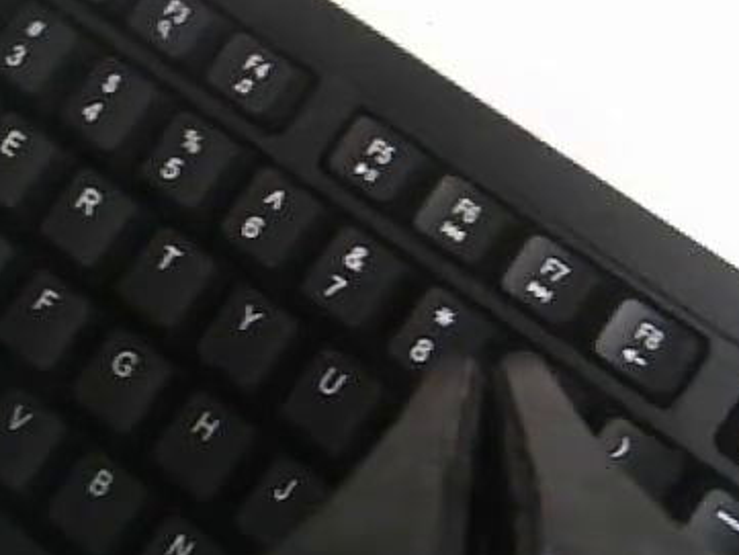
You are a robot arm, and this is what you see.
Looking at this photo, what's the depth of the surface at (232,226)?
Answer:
About 0.19 meters
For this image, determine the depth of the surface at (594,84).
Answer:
About 0.20 meters
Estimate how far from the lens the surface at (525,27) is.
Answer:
About 0.20 meters
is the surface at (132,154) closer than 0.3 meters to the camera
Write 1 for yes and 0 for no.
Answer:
1
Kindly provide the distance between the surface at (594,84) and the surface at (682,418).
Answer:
About 0.07 meters
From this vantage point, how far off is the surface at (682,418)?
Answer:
About 0.17 meters
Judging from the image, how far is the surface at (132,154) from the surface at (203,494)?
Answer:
About 0.06 meters
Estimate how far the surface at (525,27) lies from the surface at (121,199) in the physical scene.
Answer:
About 0.09 meters
